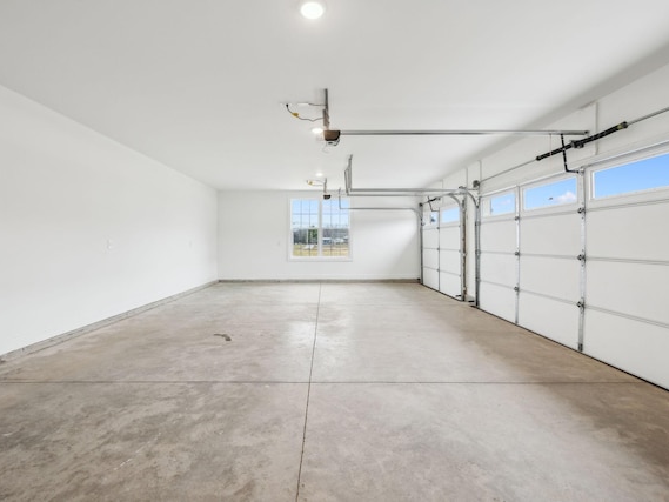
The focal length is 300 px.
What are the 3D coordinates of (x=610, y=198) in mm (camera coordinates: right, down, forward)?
(2657, -511, 2946)

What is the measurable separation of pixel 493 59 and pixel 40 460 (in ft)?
13.0

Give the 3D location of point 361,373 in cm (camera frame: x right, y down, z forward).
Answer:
(24, 110, 268)

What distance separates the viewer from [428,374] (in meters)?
2.66

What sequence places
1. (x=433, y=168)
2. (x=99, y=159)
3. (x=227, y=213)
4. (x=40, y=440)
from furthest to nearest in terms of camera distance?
(x=227, y=213)
(x=433, y=168)
(x=99, y=159)
(x=40, y=440)

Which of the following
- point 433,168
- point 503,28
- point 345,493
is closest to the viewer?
point 345,493

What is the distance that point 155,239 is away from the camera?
17.6 feet

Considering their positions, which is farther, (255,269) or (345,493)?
(255,269)

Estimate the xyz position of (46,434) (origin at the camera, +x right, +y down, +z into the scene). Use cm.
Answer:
(-175, 111, 176)

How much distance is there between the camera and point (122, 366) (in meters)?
2.76

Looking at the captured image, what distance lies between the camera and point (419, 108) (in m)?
3.24

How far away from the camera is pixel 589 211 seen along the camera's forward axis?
315 cm

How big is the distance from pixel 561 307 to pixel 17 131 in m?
6.13

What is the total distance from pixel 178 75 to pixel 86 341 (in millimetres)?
3150

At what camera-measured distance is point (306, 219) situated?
338 inches

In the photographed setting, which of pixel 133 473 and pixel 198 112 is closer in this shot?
pixel 133 473

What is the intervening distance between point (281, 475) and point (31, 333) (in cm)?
336

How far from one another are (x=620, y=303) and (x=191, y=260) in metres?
7.21

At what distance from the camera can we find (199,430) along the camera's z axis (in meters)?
1.82

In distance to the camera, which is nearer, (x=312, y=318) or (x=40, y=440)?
(x=40, y=440)

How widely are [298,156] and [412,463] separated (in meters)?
4.48

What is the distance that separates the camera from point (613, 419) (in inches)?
80.1

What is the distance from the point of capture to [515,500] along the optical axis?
1378 mm
